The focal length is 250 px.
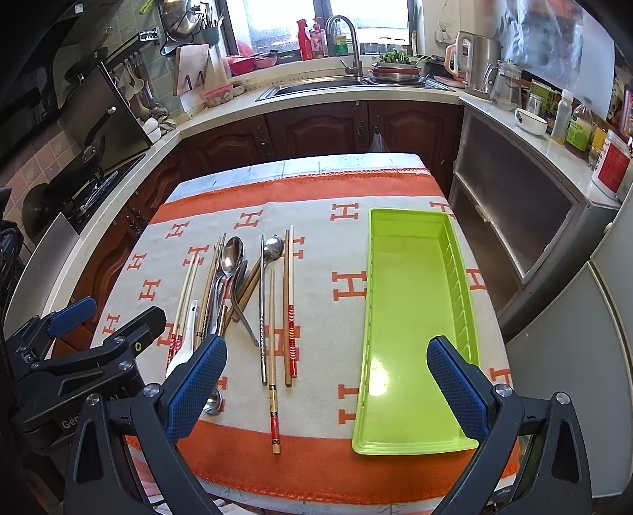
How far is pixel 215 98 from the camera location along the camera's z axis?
94.3cm

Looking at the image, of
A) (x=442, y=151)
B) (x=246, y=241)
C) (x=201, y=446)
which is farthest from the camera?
(x=442, y=151)

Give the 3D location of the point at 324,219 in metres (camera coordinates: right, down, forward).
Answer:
(0.014, -0.064, 0.408)

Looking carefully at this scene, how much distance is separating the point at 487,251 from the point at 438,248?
0.570 m

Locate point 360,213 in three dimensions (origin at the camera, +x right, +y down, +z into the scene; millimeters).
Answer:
(74, -74, 405)

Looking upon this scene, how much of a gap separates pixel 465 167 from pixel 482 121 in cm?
22.7

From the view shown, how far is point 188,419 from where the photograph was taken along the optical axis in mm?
66

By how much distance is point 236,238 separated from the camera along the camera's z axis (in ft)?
1.230

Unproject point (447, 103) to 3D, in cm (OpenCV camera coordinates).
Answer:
(47.9, -58.9, 69.1)

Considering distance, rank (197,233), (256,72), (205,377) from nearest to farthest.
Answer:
1. (205,377)
2. (197,233)
3. (256,72)

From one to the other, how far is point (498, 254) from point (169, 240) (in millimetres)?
926

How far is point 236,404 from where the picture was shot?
229mm

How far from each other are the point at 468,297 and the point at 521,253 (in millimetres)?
500

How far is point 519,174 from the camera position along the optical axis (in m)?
0.475

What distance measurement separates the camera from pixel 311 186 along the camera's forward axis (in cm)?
48.2

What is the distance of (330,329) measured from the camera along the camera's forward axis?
0.278 meters

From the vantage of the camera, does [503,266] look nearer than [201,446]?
No

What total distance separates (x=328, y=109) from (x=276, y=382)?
84.6 cm

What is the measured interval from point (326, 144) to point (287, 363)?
0.820 metres

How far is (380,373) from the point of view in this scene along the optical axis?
23.2 centimetres

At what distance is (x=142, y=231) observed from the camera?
1.984ft

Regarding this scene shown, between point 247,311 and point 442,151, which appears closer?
point 247,311

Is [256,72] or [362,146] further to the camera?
[256,72]
